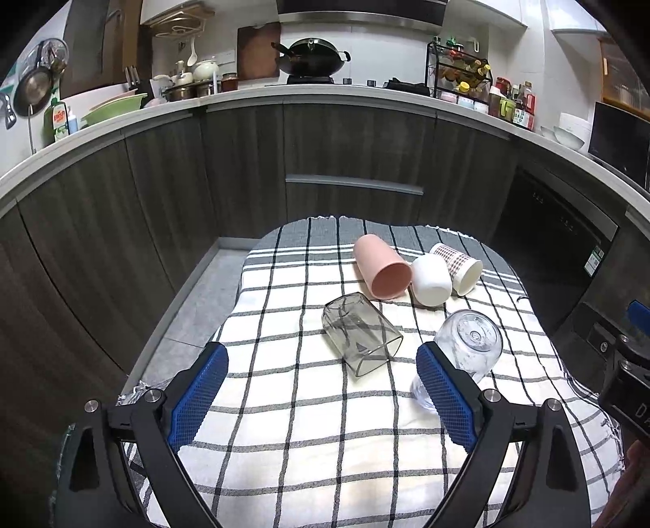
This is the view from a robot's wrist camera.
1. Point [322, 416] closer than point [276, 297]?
yep
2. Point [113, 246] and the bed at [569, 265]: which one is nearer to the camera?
not in view
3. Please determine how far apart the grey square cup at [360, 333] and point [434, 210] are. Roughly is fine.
930 mm
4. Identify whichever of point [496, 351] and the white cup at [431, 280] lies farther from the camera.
the white cup at [431, 280]
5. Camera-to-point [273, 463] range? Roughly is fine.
201 mm
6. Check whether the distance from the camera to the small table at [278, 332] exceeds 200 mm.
yep
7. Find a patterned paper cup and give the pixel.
[459, 264]
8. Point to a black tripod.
not in this picture
